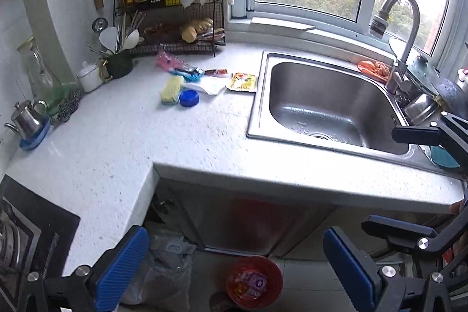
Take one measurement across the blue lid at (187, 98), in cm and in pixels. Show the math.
Actual size ≈ 4.4 cm
Edge pixels: (178, 98), (199, 98)
Apparent size = 199 - 178 = 21 px
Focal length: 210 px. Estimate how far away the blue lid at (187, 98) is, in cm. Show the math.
Distance = focal length · actual size / apparent size = 210 · 4.4 / 21 = 44.0 cm
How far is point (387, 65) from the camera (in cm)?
55.0
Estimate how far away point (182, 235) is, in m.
0.750
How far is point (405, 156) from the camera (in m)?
0.346
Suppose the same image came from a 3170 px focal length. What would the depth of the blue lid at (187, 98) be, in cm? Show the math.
Distance = focal length · actual size / apparent size = 3170 · 4.4 / 21 = 664.2 cm
